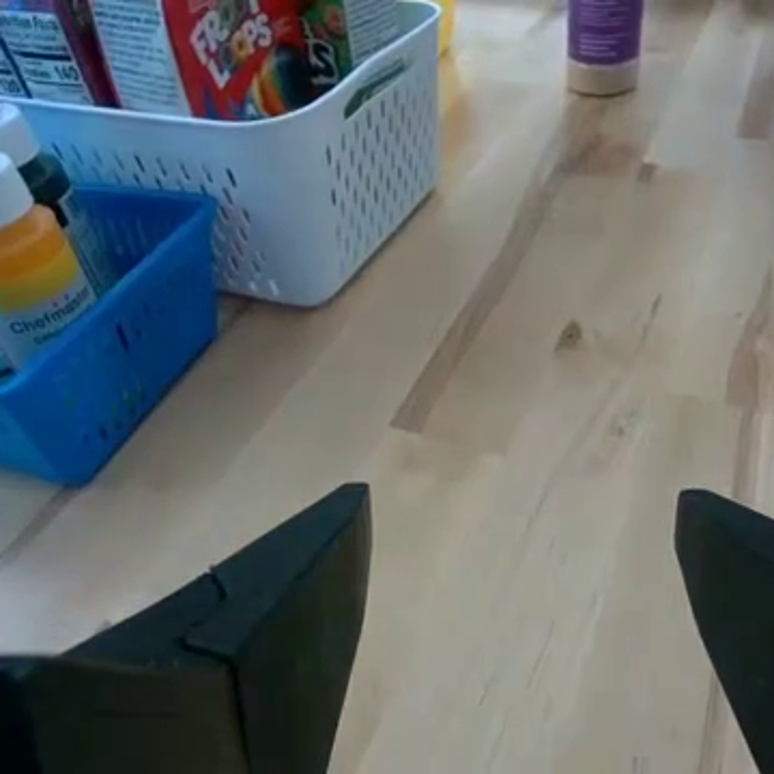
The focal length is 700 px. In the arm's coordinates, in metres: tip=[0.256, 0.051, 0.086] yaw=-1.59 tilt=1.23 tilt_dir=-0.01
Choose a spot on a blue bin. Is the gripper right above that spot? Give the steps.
Blue bin: pixel (41, 426)
Spot straight below the gripper: (517, 755)
Offset right in the image ≈ -0.139 m
Offset up in the image ≈ 0.081 m
Image right, in the arm's axes = (cos(yaw), sin(yaw)) = (cos(-1.59), sin(-1.59)) = (-0.019, -1.000)
Image up, in the arm's axes = (-sin(yaw), cos(yaw)) = (1.000, -0.019)
Move = offset right · image right + offset up · image up = -0.139 · (-0.019, -1.000) + 0.081 · (1.000, -0.019) = (0.084, 0.137) m
Goal = tip + move = (0.256, 0.051) + (0.084, 0.137) = (0.340, 0.188) m
Distance to move = √(0.084² + 0.137²) = 0.161 m
Lined up (within 0.02 m)? 0.161 ≥ 0.02, so no
